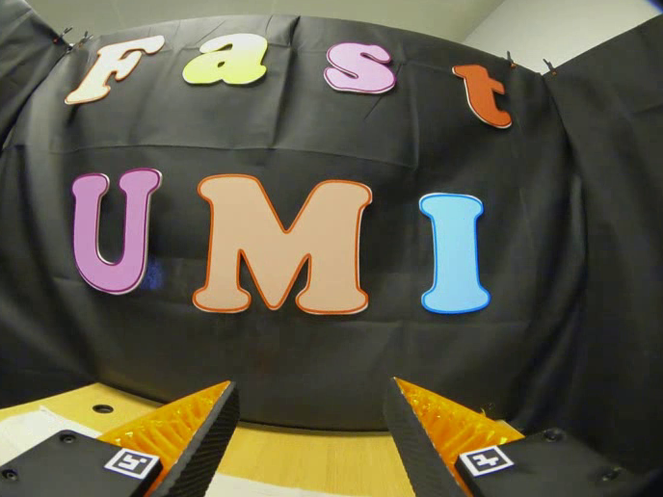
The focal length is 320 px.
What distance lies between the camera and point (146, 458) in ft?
0.200

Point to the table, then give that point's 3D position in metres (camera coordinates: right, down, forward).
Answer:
(310, 459), at (-0.033, 0.489, 0.489)

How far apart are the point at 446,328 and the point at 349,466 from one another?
0.394m

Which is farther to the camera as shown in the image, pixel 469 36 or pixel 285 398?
pixel 469 36

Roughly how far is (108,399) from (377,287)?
2.538ft

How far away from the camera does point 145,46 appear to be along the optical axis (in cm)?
67.2

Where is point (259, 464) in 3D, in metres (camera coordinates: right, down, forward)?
(-0.131, 0.481, 0.451)

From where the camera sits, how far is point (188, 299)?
59.2 centimetres

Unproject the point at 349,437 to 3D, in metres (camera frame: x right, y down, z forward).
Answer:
(0.050, 0.499, 0.593)

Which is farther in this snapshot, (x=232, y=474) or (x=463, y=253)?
(x=463, y=253)

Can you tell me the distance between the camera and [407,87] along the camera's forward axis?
2.517 feet

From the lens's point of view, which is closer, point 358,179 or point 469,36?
point 358,179

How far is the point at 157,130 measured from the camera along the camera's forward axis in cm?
62.4

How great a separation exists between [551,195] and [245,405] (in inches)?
42.39

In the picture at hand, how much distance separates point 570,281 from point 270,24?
133.4 centimetres

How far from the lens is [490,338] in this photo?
0.635 metres

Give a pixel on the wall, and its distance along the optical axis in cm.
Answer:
(291, 349), 60.1 cm

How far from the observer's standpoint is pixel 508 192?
74.2 centimetres

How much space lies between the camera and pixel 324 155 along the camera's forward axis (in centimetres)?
67.3
